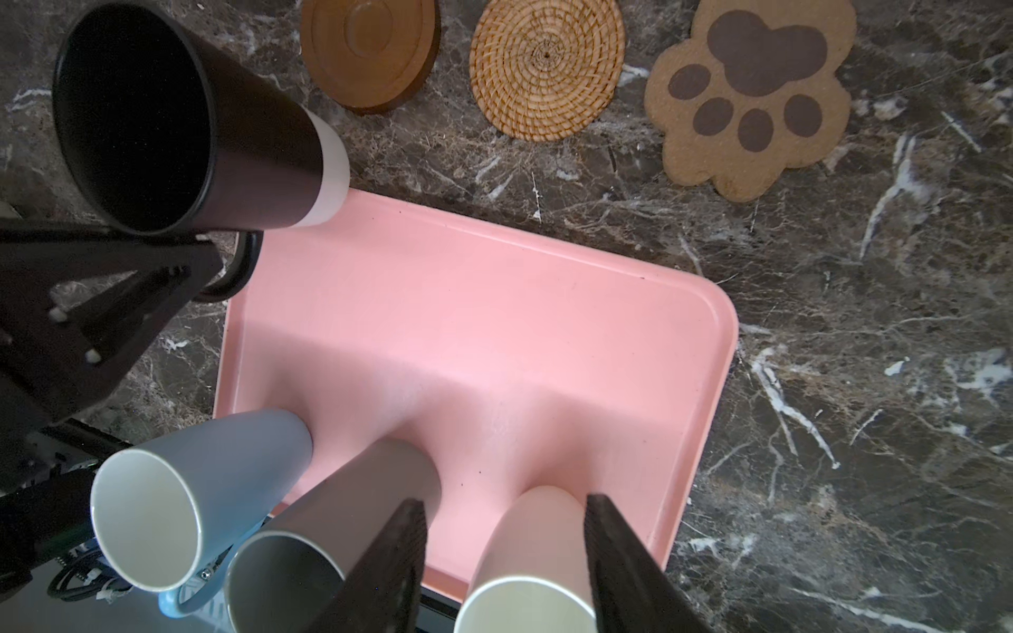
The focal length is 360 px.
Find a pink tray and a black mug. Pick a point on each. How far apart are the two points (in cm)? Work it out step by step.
Pink tray: at (536, 354), depth ≈ 26.1 cm
Black mug: at (191, 150), depth ≈ 20.4 cm
Offset in the image plane ≈ 23.4 cm
Depth offset = 26.1 − 20.4 = 5.7 cm
Total distance = √(offset in the image plane² + depth offset²) = √(23.4² + 5.7²) = 24.1 cm
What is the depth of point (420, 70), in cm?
25.5
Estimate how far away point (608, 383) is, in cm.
25.3
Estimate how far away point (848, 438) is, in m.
0.229
